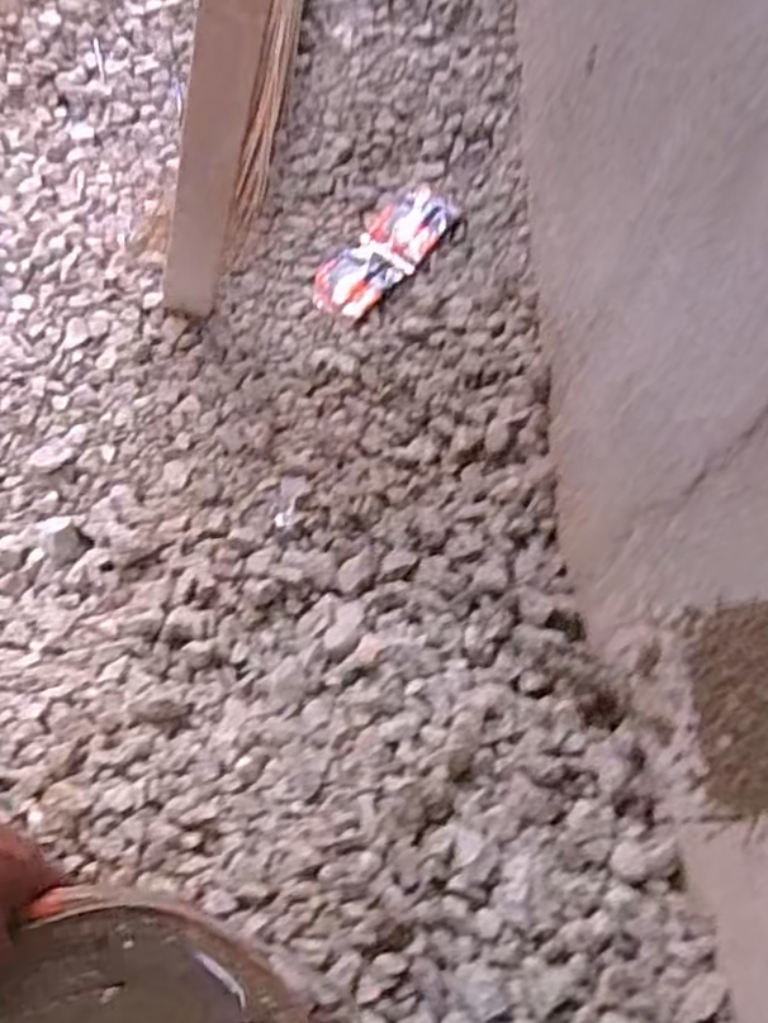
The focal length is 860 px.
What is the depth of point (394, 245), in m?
1.091
